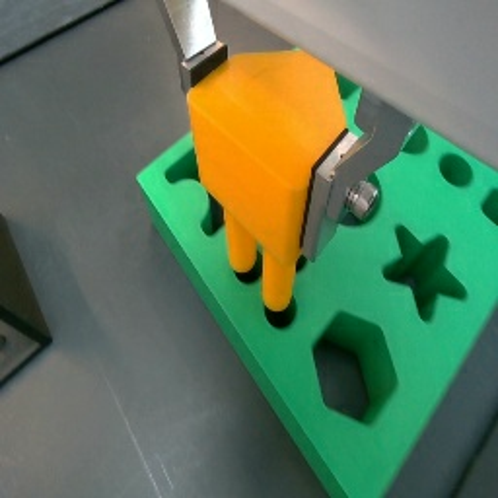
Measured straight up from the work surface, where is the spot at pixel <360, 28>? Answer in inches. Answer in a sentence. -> The spot at pixel <360, 28> is 7.8 inches above the work surface.
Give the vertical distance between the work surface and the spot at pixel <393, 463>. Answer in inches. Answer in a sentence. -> The spot at pixel <393, 463> is 1.9 inches above the work surface.
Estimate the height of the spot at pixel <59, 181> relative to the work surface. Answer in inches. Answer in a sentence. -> Measured up from the work surface, the spot at pixel <59, 181> is at 0.0 inches.
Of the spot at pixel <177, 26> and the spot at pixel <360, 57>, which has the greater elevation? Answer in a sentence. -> The one that's higher is the spot at pixel <360, 57>.
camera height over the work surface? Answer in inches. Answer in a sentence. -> The lens's height over the work surface is 9.5 inches.
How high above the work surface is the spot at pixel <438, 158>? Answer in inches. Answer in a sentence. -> Measured up from the work surface, the spot at pixel <438, 158> is at 1.9 inches.
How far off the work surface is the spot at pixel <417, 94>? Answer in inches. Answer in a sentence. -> Measured up from the work surface, the spot at pixel <417, 94> is at 7.7 inches.
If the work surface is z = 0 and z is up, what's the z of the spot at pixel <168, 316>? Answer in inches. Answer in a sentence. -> Measured up from the work surface, the spot at pixel <168, 316> is at 0.0 inches.
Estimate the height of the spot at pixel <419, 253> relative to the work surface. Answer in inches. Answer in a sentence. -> Relative to the work surface, the height of the spot at pixel <419, 253> is 1.4 inches.
